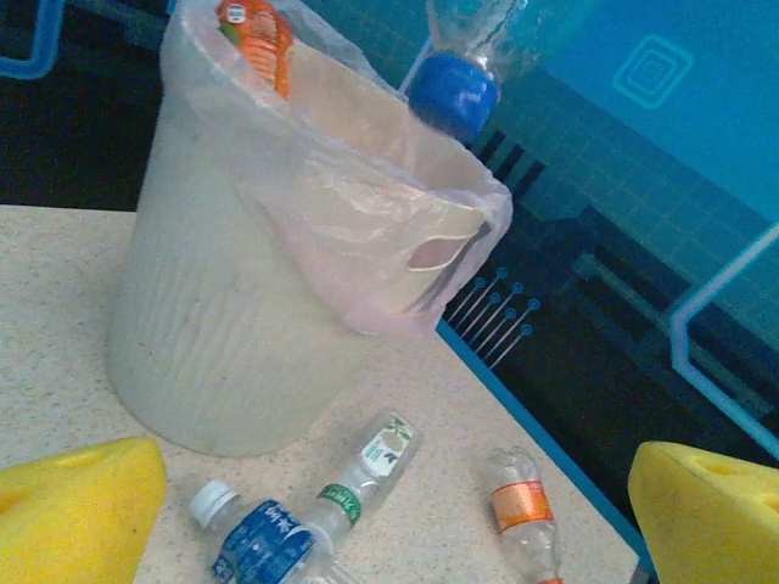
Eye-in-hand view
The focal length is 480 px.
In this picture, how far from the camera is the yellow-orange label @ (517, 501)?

50.3 cm

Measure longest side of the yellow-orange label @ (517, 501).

5.6 cm

